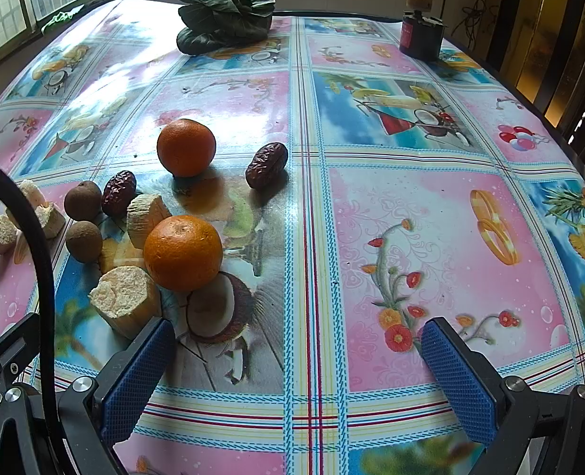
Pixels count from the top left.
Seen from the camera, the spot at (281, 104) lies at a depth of 21.5 cm.
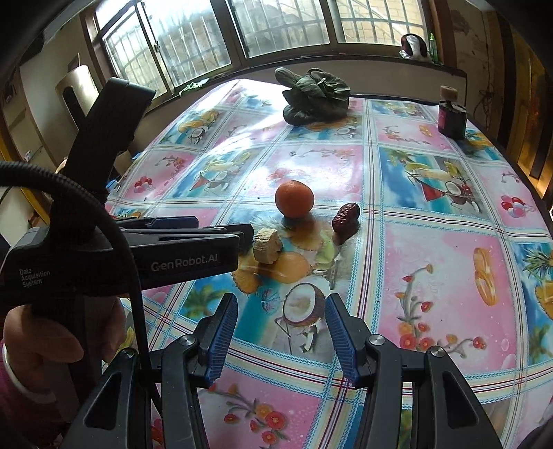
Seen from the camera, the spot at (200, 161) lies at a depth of 35.0 cm.
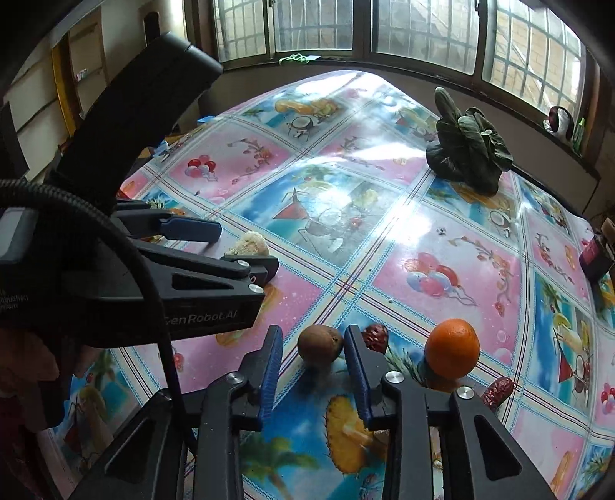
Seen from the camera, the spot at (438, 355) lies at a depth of 11.2 cm.
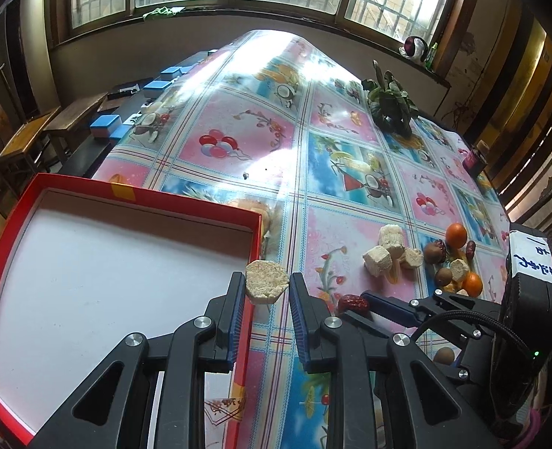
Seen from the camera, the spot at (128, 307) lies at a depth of 13.8 cm.
